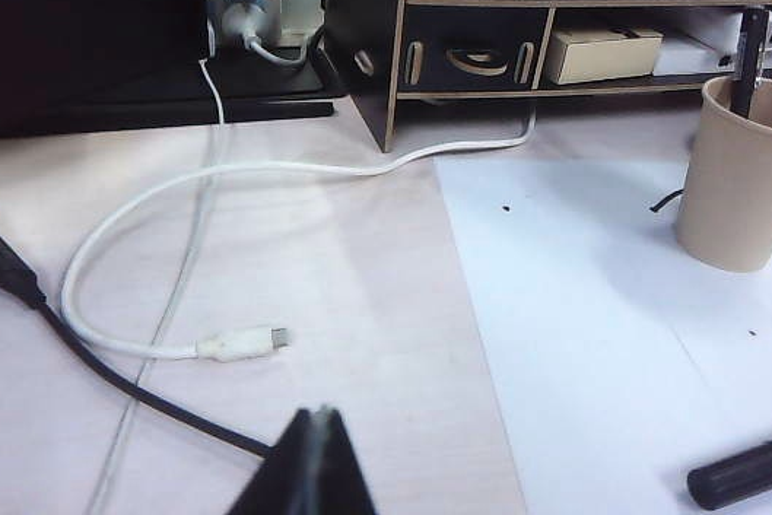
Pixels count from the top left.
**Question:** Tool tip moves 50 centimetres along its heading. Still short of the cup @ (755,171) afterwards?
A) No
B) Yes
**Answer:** A

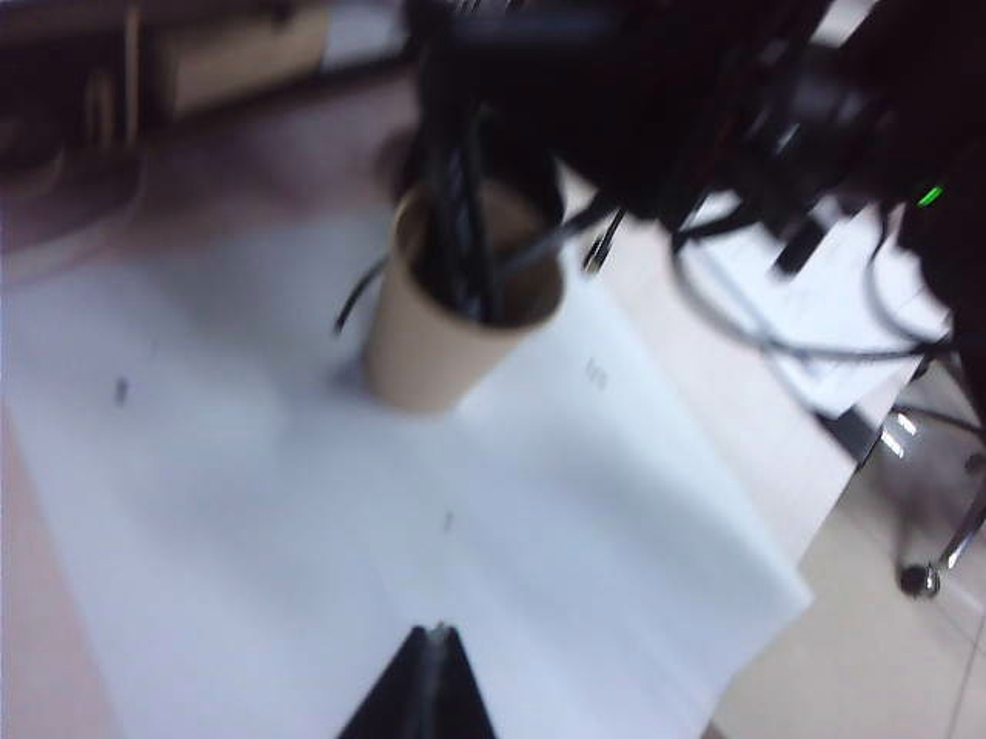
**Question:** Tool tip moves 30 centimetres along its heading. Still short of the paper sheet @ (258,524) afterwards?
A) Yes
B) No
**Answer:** B

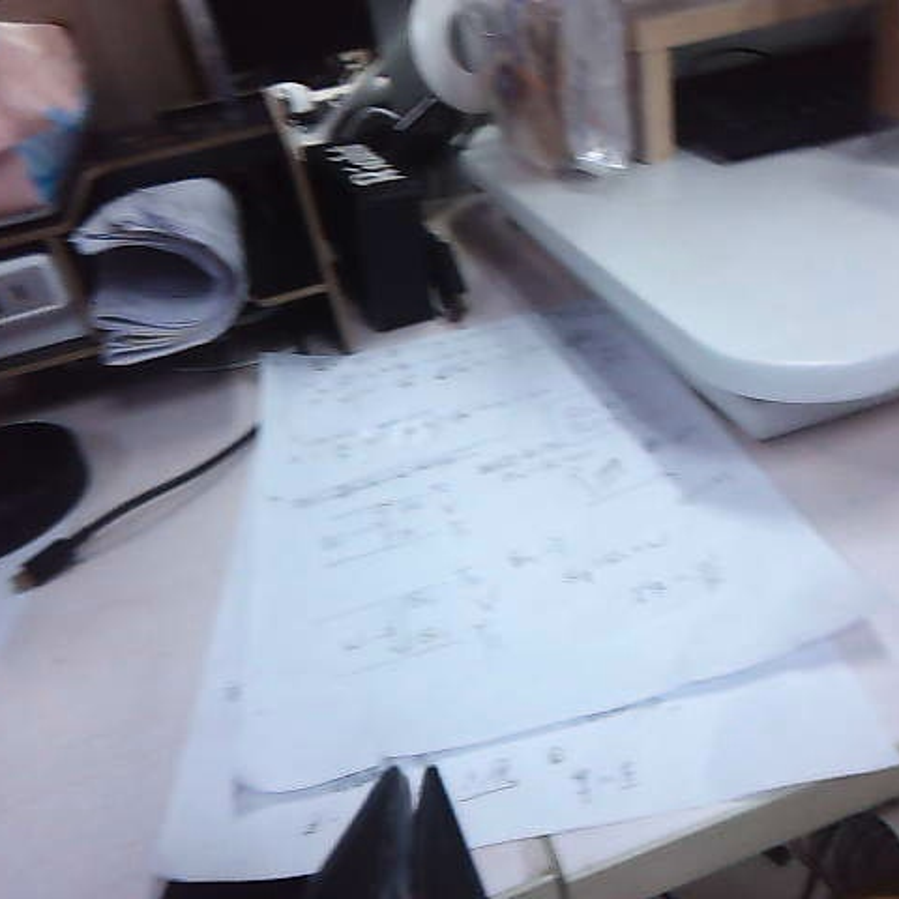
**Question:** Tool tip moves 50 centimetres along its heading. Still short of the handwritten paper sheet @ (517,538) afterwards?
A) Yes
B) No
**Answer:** B

